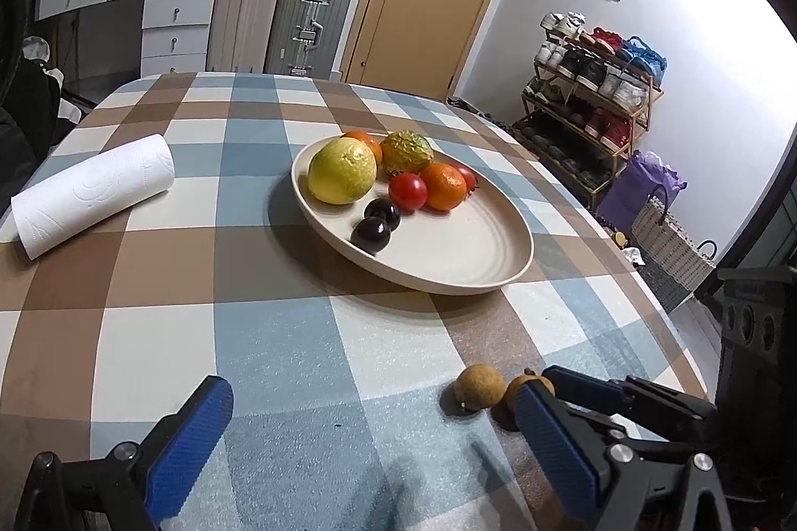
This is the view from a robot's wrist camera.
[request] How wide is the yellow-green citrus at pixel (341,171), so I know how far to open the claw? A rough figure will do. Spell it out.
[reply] six centimetres
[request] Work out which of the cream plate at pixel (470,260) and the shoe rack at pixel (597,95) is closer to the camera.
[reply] the cream plate
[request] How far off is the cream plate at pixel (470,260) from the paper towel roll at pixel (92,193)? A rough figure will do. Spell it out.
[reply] thirty-two centimetres
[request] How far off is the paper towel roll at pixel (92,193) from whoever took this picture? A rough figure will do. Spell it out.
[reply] eighteen centimetres
